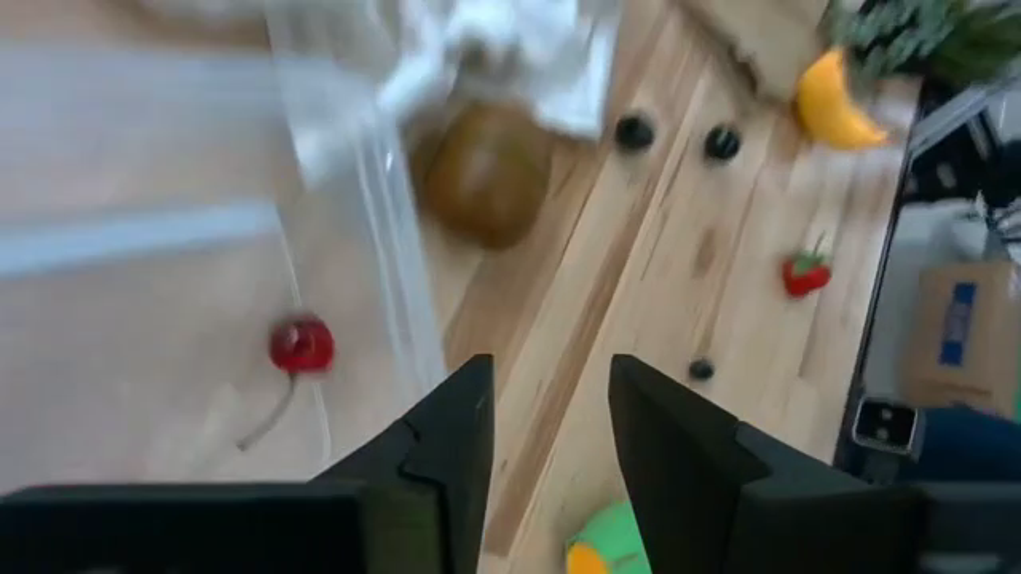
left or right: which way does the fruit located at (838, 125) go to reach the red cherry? left
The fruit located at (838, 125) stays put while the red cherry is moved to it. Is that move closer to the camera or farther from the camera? farther
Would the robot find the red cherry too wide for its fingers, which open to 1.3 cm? yep
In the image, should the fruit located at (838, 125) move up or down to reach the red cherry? down
